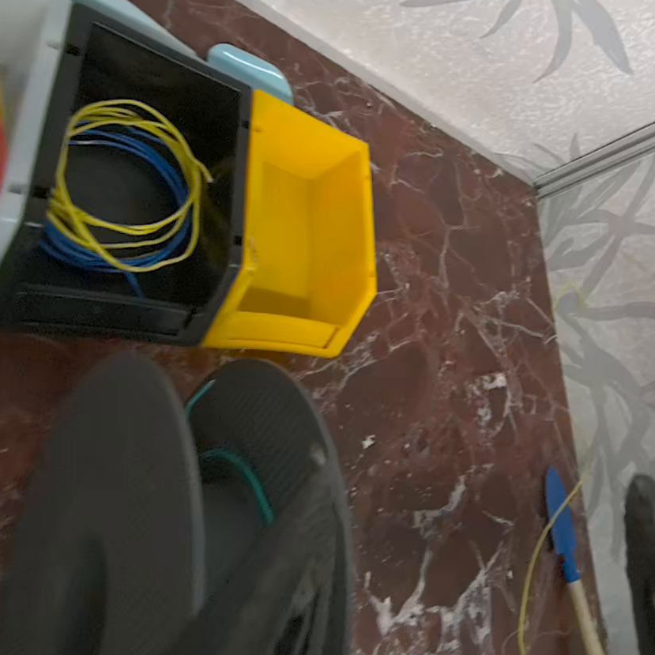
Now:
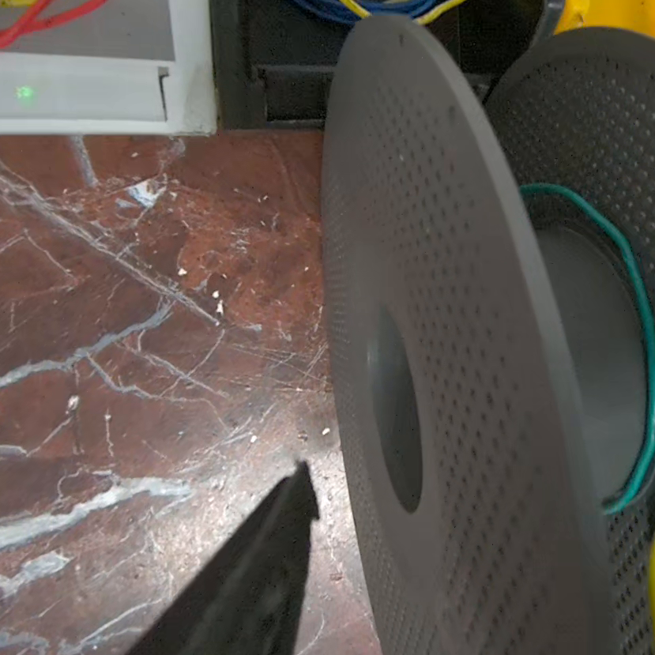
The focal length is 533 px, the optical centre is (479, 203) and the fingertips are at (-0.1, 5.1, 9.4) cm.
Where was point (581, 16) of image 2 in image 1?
[252, 273]
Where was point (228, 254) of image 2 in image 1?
out of view
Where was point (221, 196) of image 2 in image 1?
out of view
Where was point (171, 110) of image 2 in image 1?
out of view
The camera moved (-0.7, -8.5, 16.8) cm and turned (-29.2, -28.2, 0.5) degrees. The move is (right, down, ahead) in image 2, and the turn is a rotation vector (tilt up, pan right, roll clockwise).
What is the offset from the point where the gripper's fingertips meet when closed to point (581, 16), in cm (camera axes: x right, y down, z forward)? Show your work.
In image 1: (252, 273)
Lens distortion: small
With the camera's turn undone = (252, 273) rotated by (29.2, 28.2, -0.5) degrees = (526, -9)
Disparity in x = 526 - 581 = -55 px
Pixels from centre = 526 - 479 = 47 px
Depth = (focal length · move right - pixels from centre · move ahead) / disparity = (533 · (-0.7) - 47 · 16.8) / (-55) = (-373.1 - 789.6) / (-55) = -1162.7 / (-55) = 21.1 cm
Right of the camera ≈ 4.1 cm
Down from the camera ≈ -7.0 cm
Offset = (right, down, depth) - fingertips = (4.1, -7.0, 21.1) - (-0.1, 5.1, 9.4) = (4.2, -12.1, 11.7) cm
Between the fingers? no
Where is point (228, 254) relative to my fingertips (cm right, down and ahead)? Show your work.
In image 1: out of view, so can't triangulate
Depth ≈ 22.6 cm
Right of the camera ≈ -10.6 cm
Down from the camera ≈ 2.0 cm
Offset = (right, down, depth) - fingertips = (-10.6, 2.0, 22.6) - (-0.1, 5.1, 9.4) = (-10.5, -3.1, 13.2) cm
Between the fingers? no
